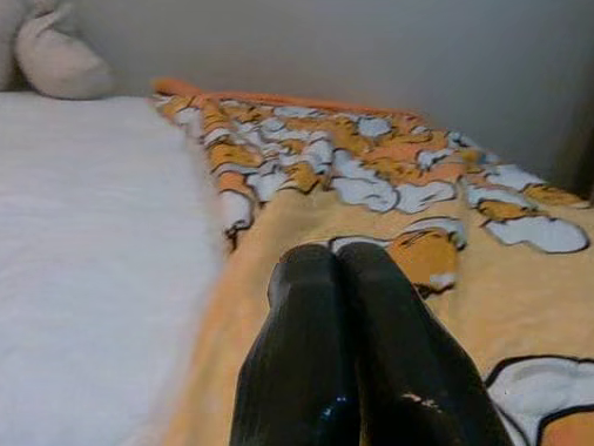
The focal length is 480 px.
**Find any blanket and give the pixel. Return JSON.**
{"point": [416, 197]}

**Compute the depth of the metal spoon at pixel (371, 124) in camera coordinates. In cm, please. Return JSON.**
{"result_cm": null}

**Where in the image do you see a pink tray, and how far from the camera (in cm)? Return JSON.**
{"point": null, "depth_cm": null}

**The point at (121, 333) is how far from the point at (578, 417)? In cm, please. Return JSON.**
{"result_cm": 34.3}

